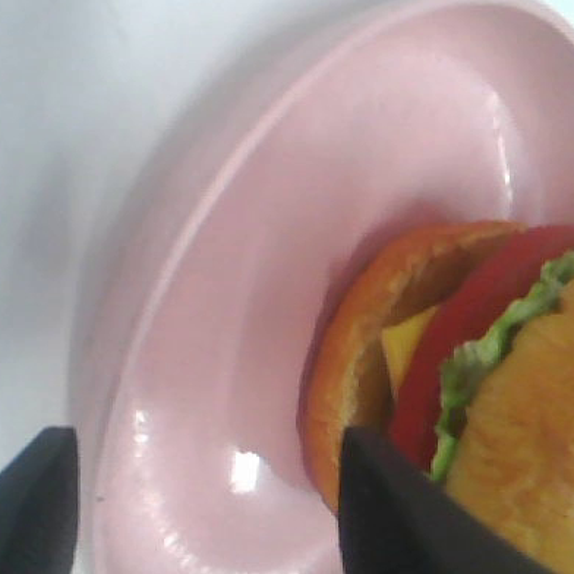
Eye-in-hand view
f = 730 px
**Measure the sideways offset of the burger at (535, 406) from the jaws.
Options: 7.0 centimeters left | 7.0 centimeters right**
7.0 centimeters right

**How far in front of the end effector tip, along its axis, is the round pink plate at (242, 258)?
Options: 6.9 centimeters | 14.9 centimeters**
6.9 centimeters

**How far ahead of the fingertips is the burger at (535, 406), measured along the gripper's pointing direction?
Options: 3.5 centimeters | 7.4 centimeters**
3.5 centimeters

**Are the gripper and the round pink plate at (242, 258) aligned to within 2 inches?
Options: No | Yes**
Yes

